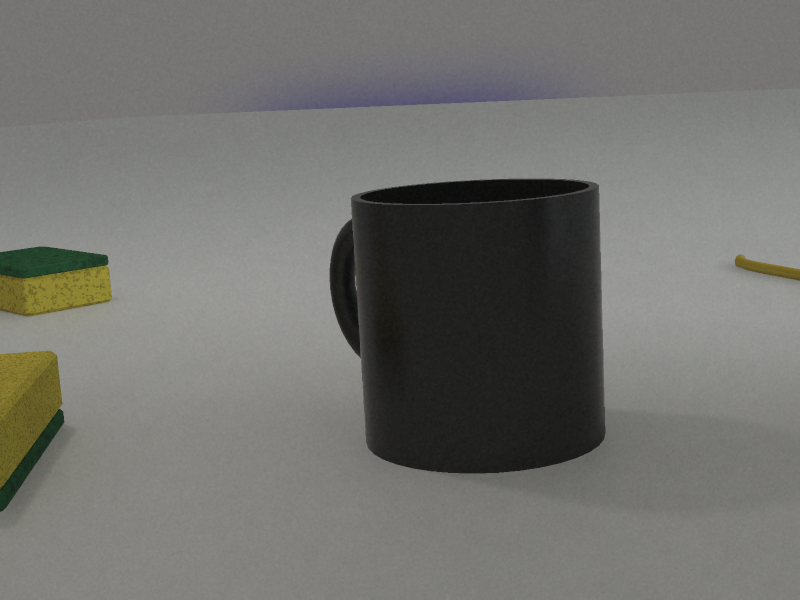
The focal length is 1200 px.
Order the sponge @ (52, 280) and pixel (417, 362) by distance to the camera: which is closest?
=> pixel (417, 362)
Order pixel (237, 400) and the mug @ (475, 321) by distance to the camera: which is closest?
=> the mug @ (475, 321)
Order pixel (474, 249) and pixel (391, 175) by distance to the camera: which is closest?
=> pixel (474, 249)
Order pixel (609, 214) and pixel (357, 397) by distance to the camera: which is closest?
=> pixel (357, 397)
